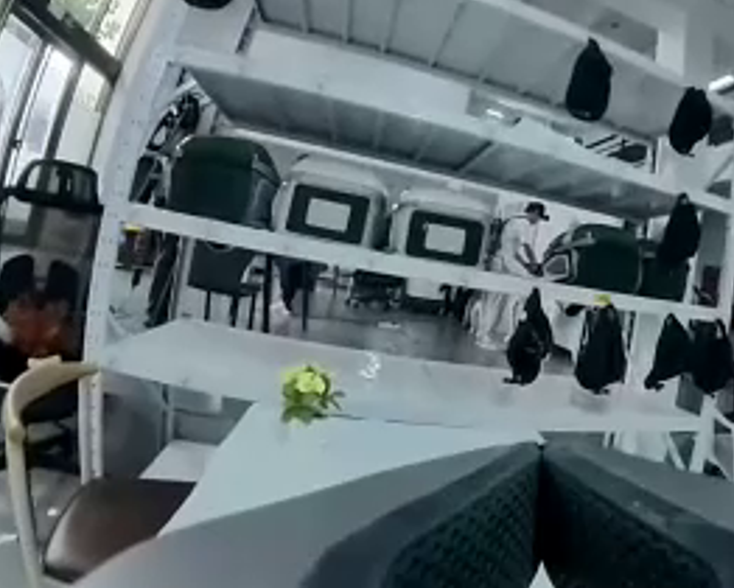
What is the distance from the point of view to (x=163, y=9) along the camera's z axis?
16.082 feet

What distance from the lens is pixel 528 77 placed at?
146.8 cm

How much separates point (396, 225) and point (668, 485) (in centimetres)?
121.1

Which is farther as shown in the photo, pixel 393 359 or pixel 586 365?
pixel 393 359

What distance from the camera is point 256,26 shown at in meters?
1.59

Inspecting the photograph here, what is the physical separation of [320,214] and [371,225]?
0.15 meters

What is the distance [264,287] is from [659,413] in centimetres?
223.6

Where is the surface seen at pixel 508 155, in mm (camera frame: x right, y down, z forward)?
(446, -460, 1288)

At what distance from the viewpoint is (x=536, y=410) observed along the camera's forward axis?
1.21m

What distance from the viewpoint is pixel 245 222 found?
1259 mm

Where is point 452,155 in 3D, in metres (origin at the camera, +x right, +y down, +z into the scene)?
(0.293, -0.508, 1.481)

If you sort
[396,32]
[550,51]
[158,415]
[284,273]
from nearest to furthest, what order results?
[550,51]
[396,32]
[158,415]
[284,273]

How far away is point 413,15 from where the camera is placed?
4.205ft

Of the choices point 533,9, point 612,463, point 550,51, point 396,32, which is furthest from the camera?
point 396,32

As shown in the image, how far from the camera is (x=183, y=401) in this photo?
1.80 m

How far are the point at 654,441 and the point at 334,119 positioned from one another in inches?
76.94

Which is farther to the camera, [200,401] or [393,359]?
[200,401]

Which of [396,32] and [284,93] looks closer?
[284,93]

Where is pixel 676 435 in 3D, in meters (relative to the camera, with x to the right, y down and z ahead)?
(1.186, 0.625, 1.363)

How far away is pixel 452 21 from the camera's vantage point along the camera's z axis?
1.24 metres

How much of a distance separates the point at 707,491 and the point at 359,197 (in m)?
1.23

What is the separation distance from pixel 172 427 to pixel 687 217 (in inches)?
81.65

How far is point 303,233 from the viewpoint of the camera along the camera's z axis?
49.92 inches
